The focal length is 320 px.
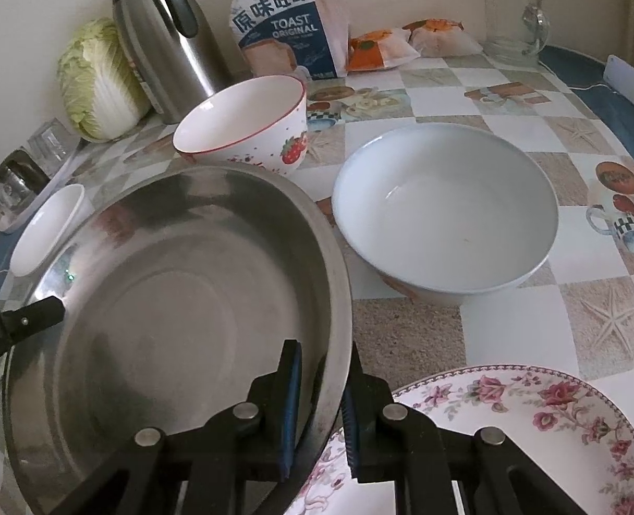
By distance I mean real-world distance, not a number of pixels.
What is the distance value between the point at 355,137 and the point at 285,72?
174 mm

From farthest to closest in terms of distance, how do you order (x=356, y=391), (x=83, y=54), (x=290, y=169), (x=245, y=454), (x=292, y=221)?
(x=83, y=54)
(x=290, y=169)
(x=292, y=221)
(x=356, y=391)
(x=245, y=454)

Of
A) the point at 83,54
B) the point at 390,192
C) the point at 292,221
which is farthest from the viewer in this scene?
the point at 83,54

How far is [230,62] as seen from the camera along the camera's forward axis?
446 millimetres

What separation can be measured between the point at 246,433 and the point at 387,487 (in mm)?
89

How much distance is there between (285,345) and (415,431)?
0.057m

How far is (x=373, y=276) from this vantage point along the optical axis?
18.8 cm

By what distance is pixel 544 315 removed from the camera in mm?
145

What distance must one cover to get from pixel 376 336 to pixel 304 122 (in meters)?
0.163

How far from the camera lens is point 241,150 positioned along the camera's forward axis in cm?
20.3

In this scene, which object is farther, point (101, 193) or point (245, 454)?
point (101, 193)

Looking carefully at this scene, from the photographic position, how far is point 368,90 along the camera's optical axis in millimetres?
321

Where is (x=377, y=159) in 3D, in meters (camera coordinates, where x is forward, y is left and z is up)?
(0.175, -0.034, 0.056)

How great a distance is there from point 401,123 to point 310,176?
0.103m

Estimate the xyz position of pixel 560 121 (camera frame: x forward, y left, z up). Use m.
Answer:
(0.231, -0.245, 0.138)

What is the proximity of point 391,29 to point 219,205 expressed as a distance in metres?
0.336

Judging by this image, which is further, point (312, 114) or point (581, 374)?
point (312, 114)

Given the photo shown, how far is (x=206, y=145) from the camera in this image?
25.5cm

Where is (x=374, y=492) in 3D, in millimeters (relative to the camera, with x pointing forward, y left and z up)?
(114, -26, -105)

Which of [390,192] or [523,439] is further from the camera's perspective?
[390,192]

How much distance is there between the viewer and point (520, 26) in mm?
274

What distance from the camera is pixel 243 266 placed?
17.2 centimetres

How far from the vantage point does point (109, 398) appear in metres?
0.147
